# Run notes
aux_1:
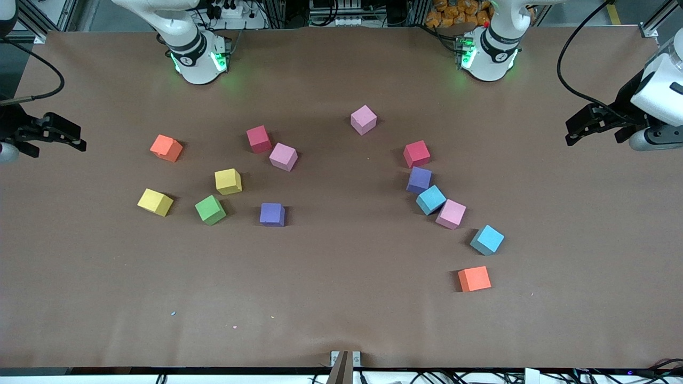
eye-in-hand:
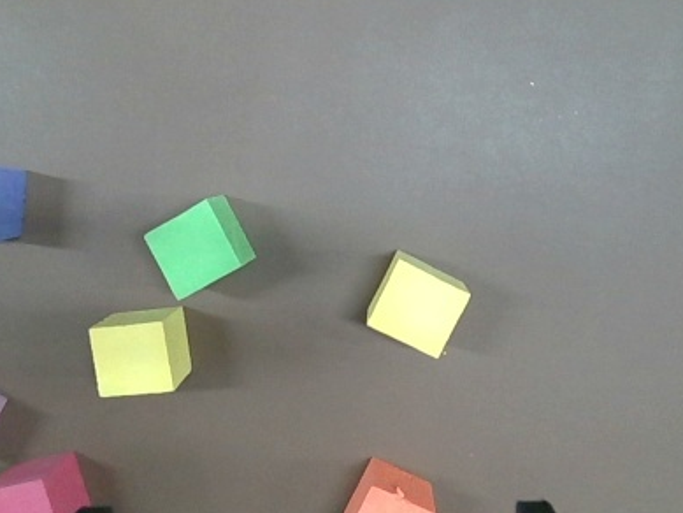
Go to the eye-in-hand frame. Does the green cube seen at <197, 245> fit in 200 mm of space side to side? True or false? True
